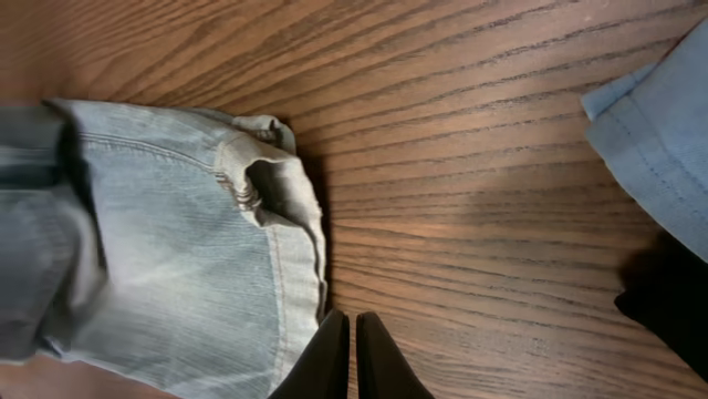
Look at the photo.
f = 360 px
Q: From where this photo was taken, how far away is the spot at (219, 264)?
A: 0.256 m.
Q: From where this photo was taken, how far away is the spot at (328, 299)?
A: 0.222 m.
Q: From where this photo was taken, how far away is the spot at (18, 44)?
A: 0.331 m.
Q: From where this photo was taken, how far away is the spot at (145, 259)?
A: 0.296 m.
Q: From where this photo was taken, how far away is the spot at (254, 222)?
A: 0.202 m.
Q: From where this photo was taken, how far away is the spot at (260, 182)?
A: 0.208 m.
